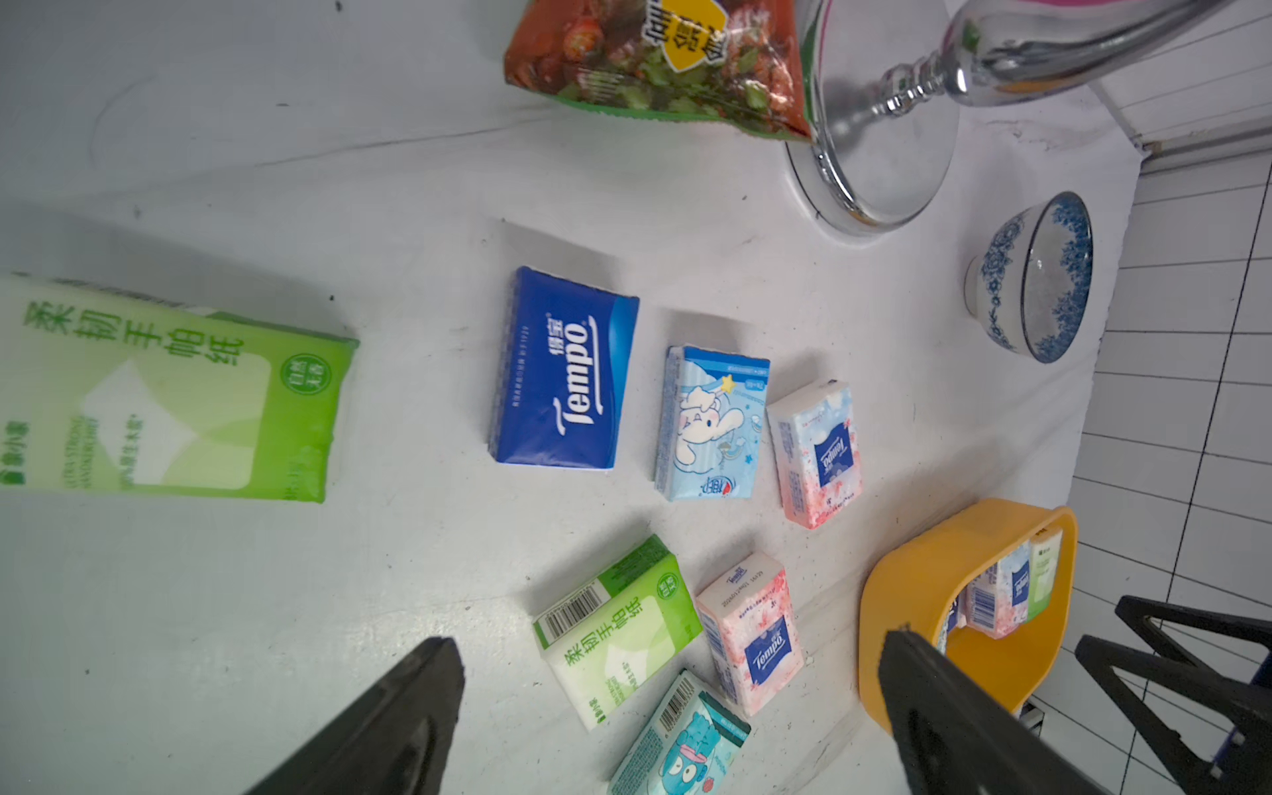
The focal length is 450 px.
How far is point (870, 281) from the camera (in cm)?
31.2
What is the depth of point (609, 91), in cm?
17.6
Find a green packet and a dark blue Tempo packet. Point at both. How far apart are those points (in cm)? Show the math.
Green packet: at (156, 395), depth: about 12.4 cm
Dark blue Tempo packet: at (572, 324), depth: about 18.1 cm
Gap across the image: about 10.9 cm
Depth gap = 18.1 - 12.4 = 5.7 cm
Straight-line distance = sqrt(gap across the image^2 + depth gap^2) = sqrt(10.9^2 + 5.7^2) = 12.3 cm
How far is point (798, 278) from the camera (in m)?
0.277
